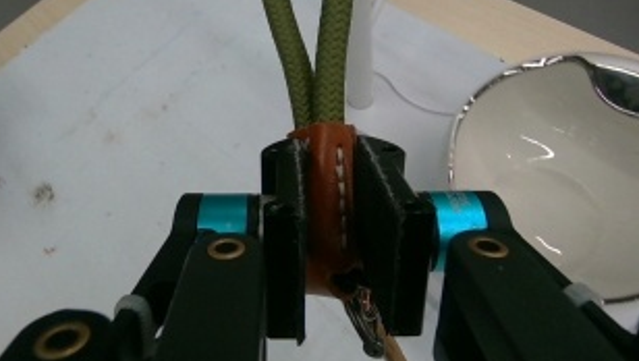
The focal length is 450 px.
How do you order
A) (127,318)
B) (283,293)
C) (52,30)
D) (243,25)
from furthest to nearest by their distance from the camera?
(52,30) > (243,25) > (283,293) > (127,318)

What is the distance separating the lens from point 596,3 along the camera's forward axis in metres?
1.228

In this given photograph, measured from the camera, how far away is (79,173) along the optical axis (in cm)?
37.5

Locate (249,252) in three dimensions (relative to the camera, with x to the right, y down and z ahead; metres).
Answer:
(-0.011, 0.011, 0.069)

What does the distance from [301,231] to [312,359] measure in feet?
0.789

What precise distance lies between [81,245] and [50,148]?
11.0 cm

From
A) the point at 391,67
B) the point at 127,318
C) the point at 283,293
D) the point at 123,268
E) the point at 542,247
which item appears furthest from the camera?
the point at 391,67

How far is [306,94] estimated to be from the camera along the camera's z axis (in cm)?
11.4

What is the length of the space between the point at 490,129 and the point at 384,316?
219 millimetres

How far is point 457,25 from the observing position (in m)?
0.396

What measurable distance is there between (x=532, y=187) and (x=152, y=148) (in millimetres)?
292

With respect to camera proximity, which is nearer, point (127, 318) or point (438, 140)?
point (127, 318)

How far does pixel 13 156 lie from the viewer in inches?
15.45

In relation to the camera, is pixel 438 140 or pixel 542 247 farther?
pixel 438 140

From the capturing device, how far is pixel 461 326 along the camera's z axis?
0.230ft

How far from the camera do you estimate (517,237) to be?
7.7cm

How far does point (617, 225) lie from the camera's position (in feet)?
0.926

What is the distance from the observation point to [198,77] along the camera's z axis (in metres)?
0.405

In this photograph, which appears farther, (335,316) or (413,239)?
(335,316)

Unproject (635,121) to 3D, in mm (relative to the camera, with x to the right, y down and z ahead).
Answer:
(144, -27, 217)

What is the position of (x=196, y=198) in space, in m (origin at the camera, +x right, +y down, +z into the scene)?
(-0.025, 0.003, 0.088)

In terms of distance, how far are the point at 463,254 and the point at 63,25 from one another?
1.729ft

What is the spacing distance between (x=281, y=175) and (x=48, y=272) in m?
0.330
